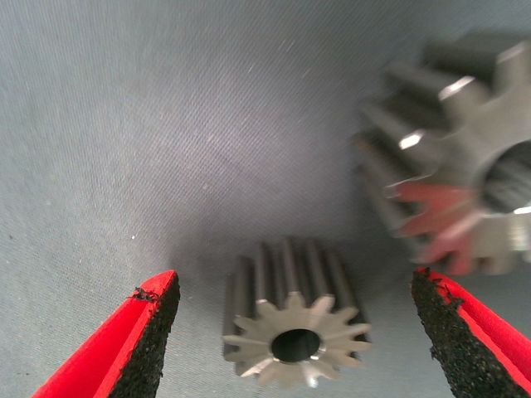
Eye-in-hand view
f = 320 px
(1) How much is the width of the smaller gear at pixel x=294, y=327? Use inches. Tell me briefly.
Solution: 1.6 inches wide.
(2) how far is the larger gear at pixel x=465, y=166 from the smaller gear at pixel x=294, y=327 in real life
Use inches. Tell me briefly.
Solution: The distance is about 2.2 inches.
